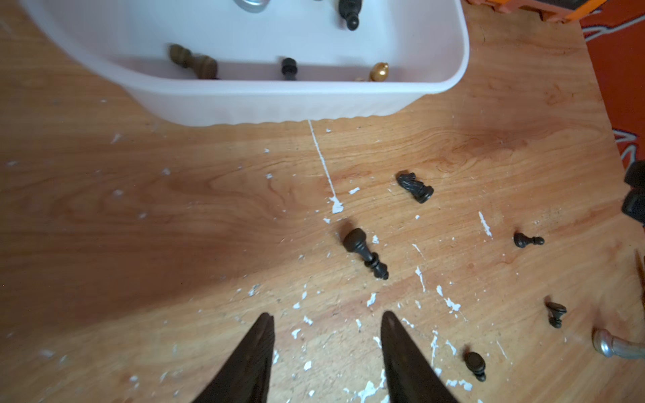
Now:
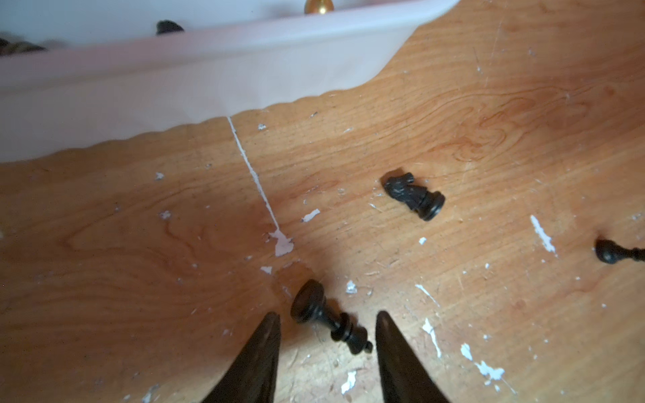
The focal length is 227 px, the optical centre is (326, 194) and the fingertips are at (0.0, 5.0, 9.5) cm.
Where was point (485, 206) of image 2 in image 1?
[453, 201]
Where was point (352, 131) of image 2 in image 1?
[380, 142]
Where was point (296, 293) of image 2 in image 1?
[344, 237]
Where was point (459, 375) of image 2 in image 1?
[435, 305]
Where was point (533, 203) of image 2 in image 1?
[480, 204]
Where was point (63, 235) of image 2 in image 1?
[207, 178]
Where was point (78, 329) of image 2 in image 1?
[212, 241]
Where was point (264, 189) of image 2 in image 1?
[327, 169]
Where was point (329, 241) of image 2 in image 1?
[364, 208]
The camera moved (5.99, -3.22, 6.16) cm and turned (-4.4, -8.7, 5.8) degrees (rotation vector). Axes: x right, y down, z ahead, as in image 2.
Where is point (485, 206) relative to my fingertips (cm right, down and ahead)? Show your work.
Same point in image 1: (453, 201)
Lens distortion: small
Without the rotation = (453, 201) rotated by (4.4, 8.7, -5.8) degrees = (502, 167)
Disparity in y = 167 - 206 = -39 px
Pixels from centre = 167 - 194 = -27 px
Depth = (focal length * move down - pixels from centre * move ahead) / disparity = (227 * (-3.22) - (-27) * 6.16) / (-39) = (-730.94 - (-166.32)) / (-39) = -564.62 / (-39) = 14.5 cm
Right of the camera = (x - centre x) * depth / focal length = (485 - 326) * 14.5 / 227 = 10.2 cm
Down from the camera = (y - centre y) * depth / focal length = (206 - 194) * 14.5 / 227 = 0.8 cm
From the fingertips = (right, down, depth) - fingertips = (10.2, 0.8, 14.5) - (0.0, 5.0, 9.5) = (10.2, -4.2, 5.0) cm
Between the fingers? no
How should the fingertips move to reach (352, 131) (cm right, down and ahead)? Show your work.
Same point in image 1: (380, 142)
Lens distortion: small
Without the rotation = (380, 142) rotated by (4.4, 8.7, -5.8) degrees = (413, 113)
Disparity in x = 413 - 352 = 61 px
Pixels from centre = 413 - 326 = 87 px
Depth = (focal length * move right - pixels from centre * move ahead) / disparity = (227 * 5.99 - 87 * 6.16) / 61 = (1359.73 - 535.92) / 61 = 823.81 / 61 = 13.5 cm
Right of the camera ~ 1.6 cm
Down from the camera ~ -3.5 cm
From the fingertips = (right, down, depth) - fingertips = (1.6, -3.5, 13.5) - (0.0, 5.0, 9.5) = (1.6, -8.5, 4.0) cm
Between the fingers? no
